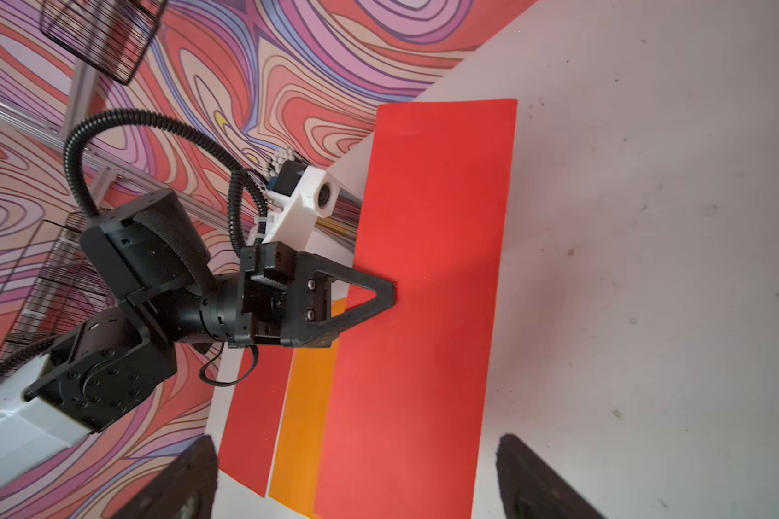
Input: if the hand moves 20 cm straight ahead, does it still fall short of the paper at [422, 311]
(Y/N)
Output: N.
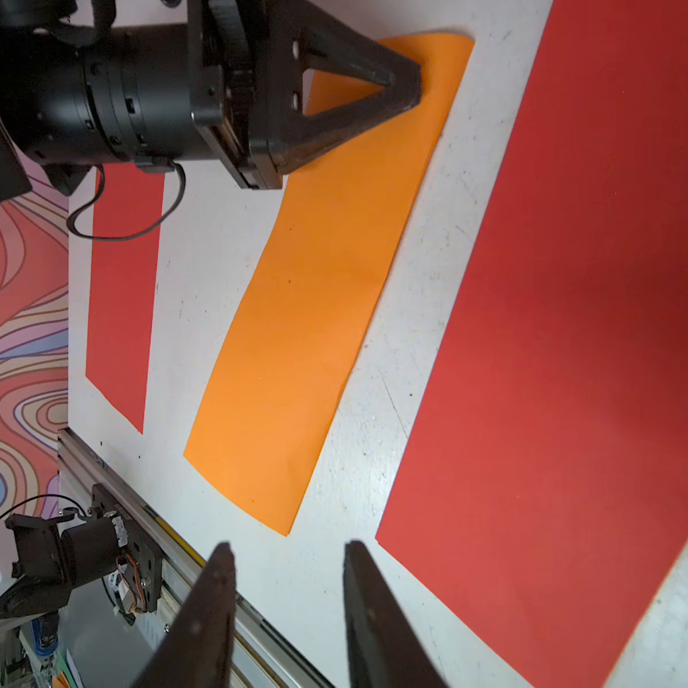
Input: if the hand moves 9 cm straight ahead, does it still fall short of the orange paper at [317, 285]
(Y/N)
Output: Y.
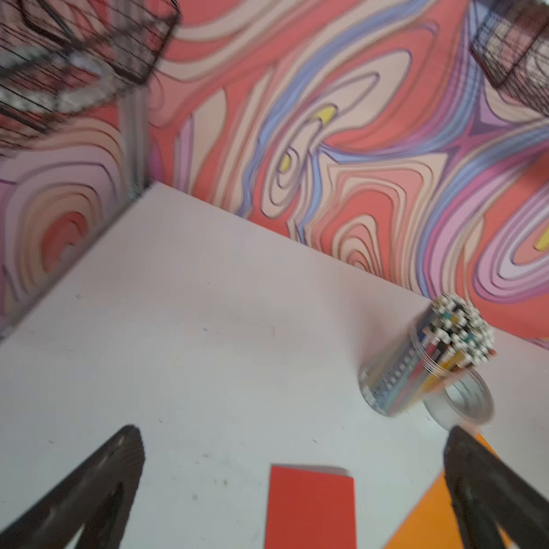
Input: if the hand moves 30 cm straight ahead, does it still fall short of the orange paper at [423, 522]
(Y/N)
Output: N.
